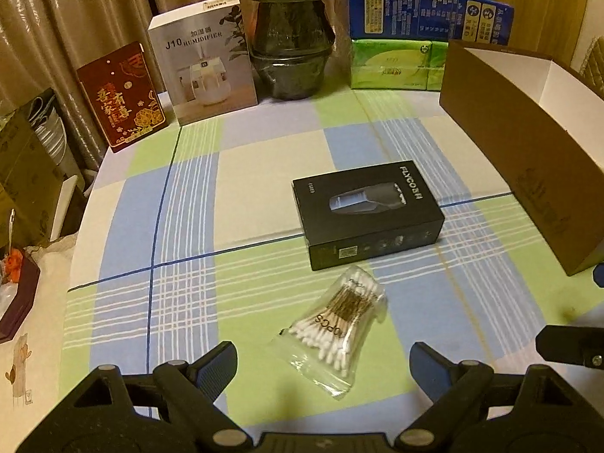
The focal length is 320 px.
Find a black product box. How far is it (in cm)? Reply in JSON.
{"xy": [372, 211], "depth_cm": 27.5}
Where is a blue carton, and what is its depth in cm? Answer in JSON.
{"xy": [412, 17], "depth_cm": 36.3}
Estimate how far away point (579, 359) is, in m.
0.108
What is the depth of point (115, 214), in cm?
35.2
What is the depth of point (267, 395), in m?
0.234
